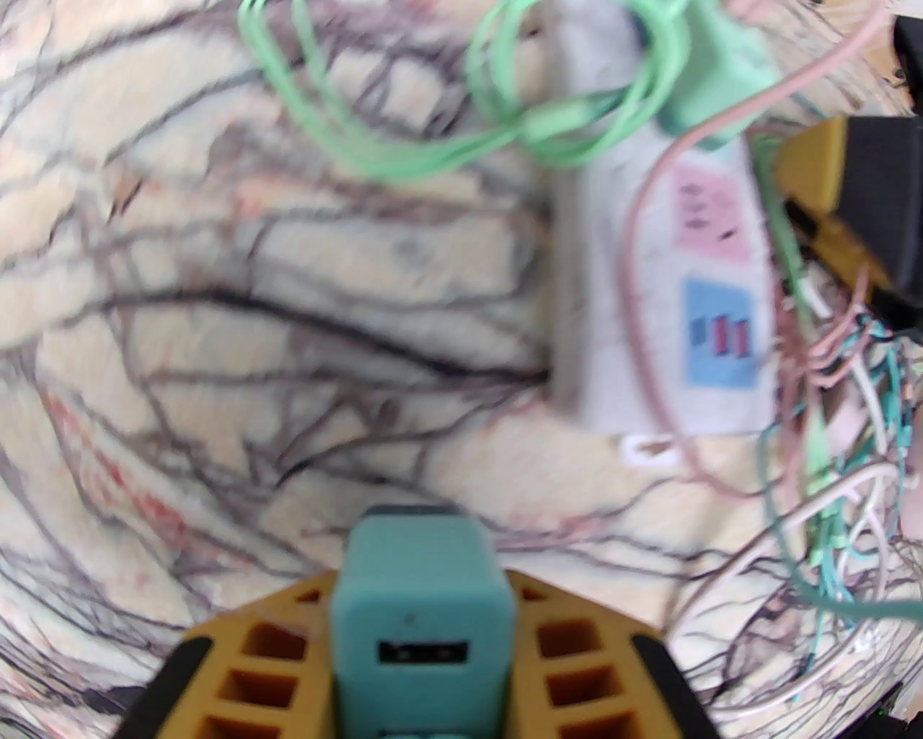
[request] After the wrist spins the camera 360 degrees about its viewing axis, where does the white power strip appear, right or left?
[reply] right
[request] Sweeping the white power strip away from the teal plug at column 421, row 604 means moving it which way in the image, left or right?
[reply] right
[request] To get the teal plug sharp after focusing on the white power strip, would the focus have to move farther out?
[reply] no
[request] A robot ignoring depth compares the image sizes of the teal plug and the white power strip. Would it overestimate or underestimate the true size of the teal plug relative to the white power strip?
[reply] overestimate
